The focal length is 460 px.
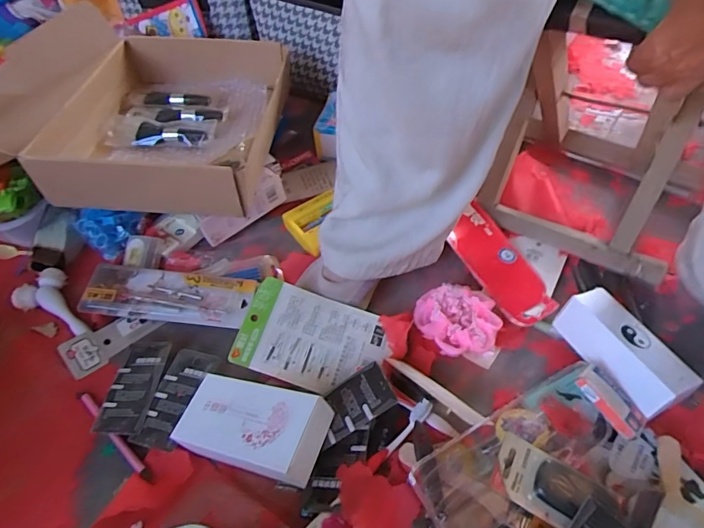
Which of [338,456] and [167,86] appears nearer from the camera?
[338,456]

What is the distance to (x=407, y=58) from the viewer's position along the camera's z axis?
353 millimetres

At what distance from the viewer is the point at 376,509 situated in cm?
40.8

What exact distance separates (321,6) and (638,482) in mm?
755

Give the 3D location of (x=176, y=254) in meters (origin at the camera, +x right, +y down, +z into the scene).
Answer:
(-0.243, -0.013, 0.640)

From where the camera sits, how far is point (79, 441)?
0.503m

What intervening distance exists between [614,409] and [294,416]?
303 mm

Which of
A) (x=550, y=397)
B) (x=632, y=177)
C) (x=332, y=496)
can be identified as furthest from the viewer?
(x=632, y=177)

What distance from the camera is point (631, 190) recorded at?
2.204 feet

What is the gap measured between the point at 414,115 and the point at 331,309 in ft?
0.778

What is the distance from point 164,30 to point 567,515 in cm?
100.0

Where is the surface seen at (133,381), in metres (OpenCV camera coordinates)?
(-0.248, 0.133, 0.523)

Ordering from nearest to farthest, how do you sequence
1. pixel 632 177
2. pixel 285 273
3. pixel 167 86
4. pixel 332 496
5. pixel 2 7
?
pixel 332 496, pixel 285 273, pixel 632 177, pixel 167 86, pixel 2 7

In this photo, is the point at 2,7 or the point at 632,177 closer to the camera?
the point at 632,177

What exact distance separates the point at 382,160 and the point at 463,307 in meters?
0.202

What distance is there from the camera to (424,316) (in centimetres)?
54.4

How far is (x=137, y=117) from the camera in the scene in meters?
0.722

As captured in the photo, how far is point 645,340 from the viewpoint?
46.8 cm

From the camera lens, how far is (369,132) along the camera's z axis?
0.434 m

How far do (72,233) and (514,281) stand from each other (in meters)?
0.607

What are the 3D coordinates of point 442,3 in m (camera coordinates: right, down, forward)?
(0.062, -0.179, 0.317)

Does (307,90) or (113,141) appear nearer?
(113,141)

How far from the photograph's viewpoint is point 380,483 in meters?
0.422
